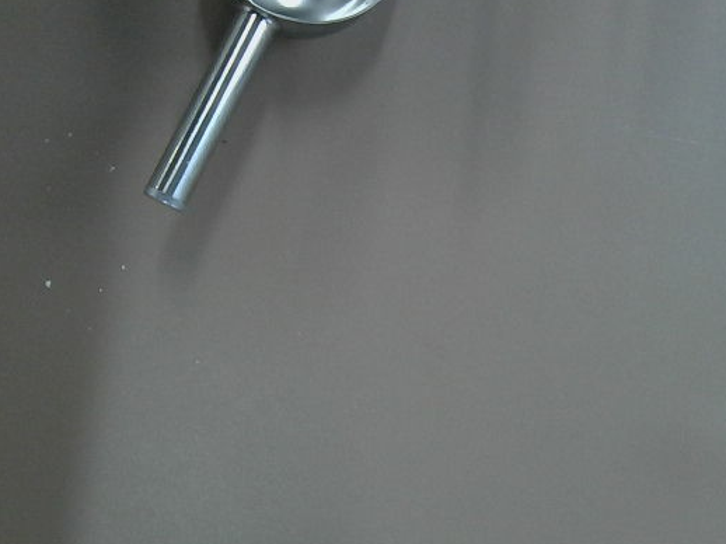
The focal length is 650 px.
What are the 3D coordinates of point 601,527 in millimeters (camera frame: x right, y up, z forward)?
(139, -149, 382)

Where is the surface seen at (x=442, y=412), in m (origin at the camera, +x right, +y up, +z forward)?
(0.044, -0.078, 0.360)

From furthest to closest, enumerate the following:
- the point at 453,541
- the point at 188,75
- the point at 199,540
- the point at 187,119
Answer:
the point at 453,541
the point at 199,540
the point at 188,75
the point at 187,119

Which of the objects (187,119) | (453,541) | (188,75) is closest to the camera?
(187,119)

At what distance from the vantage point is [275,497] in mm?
350

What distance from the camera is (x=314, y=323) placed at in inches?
13.57

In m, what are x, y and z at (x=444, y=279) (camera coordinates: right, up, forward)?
(0.045, -0.004, 0.354)

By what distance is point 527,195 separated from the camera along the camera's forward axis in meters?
0.356

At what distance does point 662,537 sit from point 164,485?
11.38 inches

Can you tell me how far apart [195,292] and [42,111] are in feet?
0.378

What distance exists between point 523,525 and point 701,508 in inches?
4.40

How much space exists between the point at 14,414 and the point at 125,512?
0.248ft

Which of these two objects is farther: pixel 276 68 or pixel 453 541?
pixel 453 541

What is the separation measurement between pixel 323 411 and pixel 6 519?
169 millimetres

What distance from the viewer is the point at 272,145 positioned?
332mm

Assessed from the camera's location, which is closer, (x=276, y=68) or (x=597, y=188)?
(x=276, y=68)

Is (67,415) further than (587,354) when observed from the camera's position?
No

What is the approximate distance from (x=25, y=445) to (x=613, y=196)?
0.339 metres

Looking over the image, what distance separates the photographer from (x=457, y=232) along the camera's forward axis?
0.352 m

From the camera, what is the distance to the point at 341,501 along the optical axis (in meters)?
0.356

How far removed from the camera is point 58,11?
31.1cm

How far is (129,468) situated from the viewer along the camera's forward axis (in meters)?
0.337

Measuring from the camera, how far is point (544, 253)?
1.184 feet
